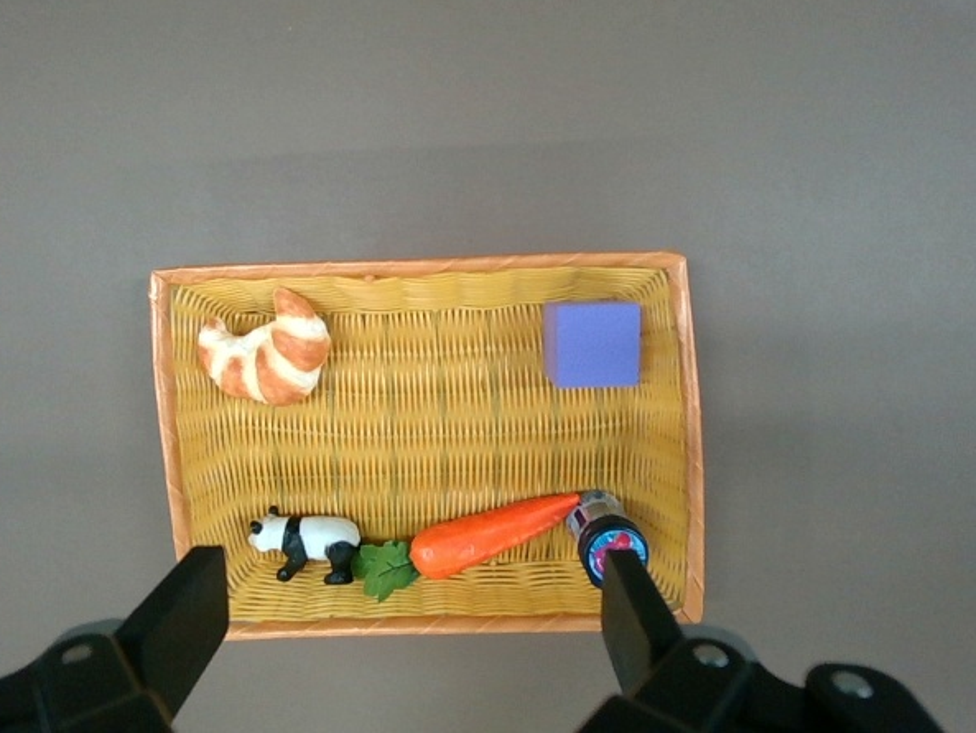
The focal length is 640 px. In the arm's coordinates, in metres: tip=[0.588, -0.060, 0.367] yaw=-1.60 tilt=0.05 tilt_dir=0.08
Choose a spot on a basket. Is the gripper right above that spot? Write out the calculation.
Basket: pixel (433, 420)
Going straight down, the gripper lands at: (445, 404)
Gap right in the picture: about -0.011 m
Gap up in the picture: about -0.013 m
Picture right, in the arm's axes = (cos(yaw), sin(yaw)) = (cos(-1.60), sin(-1.60)) = (-0.029, -1.000)
Picture up, in the arm's axes = (-sin(yaw), cos(yaw)) = (1.000, -0.029)
Move = gap right * picture right + gap up * picture up = -0.011 * (-0.029, -1.000) + (-0.013) * (1.000, -0.029) = (-0.013, 0.011) m
Target = tip + move = (0.588, -0.060) + (-0.013, 0.011) = (0.575, -0.049) m
Length of the move = sqrt((-0.013)^2 + 0.011^2) = 0.017 m
Lined up (within 0.02 m)? 0.017 < 0.02, so yes
